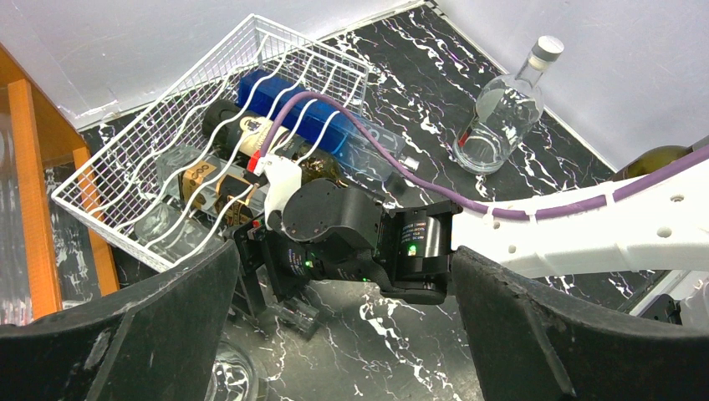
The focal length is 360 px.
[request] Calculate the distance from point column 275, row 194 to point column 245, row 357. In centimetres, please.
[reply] 22.8 centimetres
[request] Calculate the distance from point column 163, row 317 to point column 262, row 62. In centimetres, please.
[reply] 68.1 centimetres
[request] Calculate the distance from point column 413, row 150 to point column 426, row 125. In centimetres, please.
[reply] 6.7 centimetres
